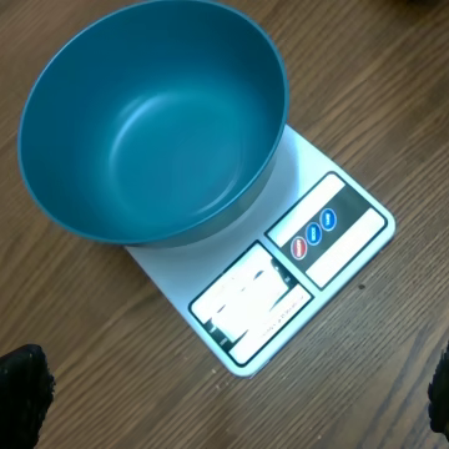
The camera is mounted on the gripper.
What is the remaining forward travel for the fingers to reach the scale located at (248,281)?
The approach depth from the fingertips to the scale located at (248,281) is about 16.2 cm.

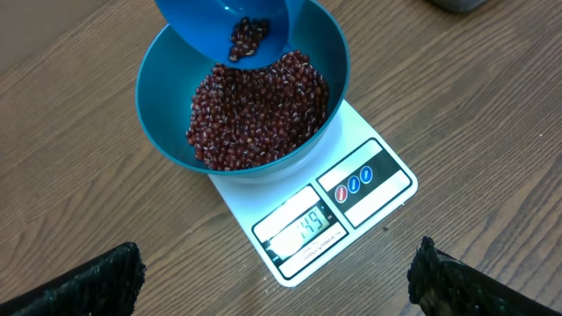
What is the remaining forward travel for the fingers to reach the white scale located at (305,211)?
The approach depth from the fingertips to the white scale located at (305,211) is about 13.8 cm.

